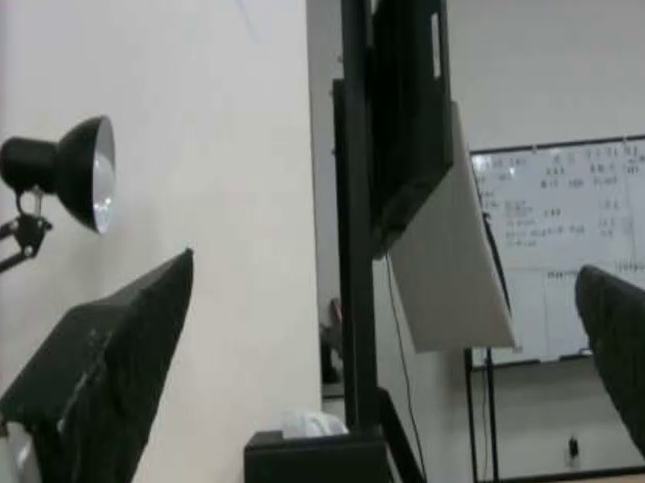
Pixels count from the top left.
The depth gap between pixel column 198, row 343 and the farther pixel column 571, row 249 is 2.05 m.
The depth gap between pixel column 202, row 324 and the farther pixel column 383, row 298 is 2.14 m.
The depth gap between pixel column 290, row 270 and the farther pixel column 473, row 373 is 2.02 m.
The camera is separated from pixel column 499, row 133 by 3.01 m.
Taking depth into account, pixel column 499, row 133 and pixel column 202, row 324 are 2.60 m apart.
From pixel column 383, row 298 to pixel column 473, row 373 it is 0.62 m.
